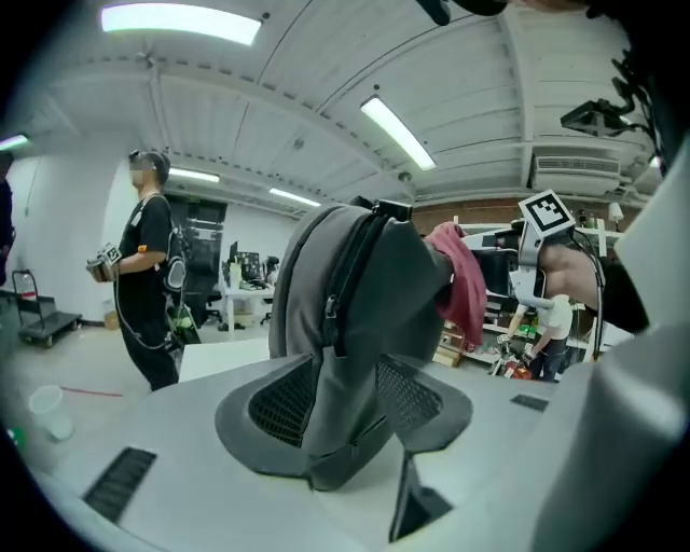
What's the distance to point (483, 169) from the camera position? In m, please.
1.94 m.

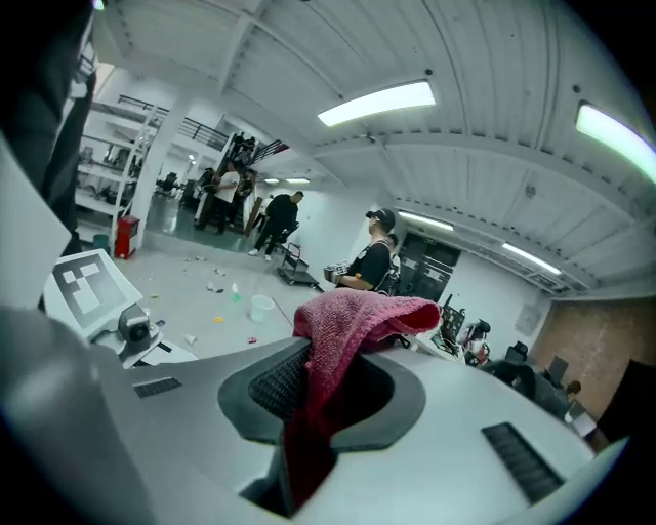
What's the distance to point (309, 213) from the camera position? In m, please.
4.71 m.

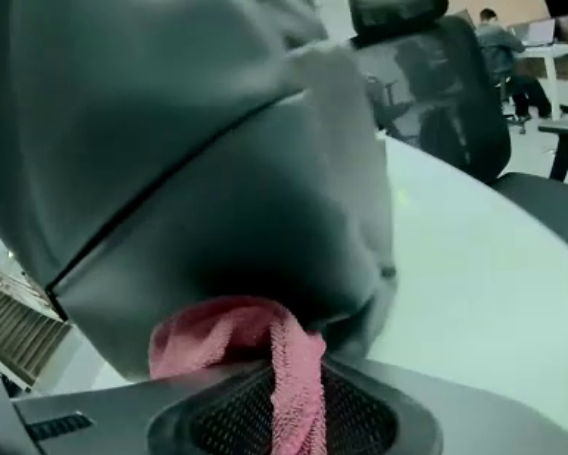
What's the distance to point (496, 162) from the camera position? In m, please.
0.59 m.

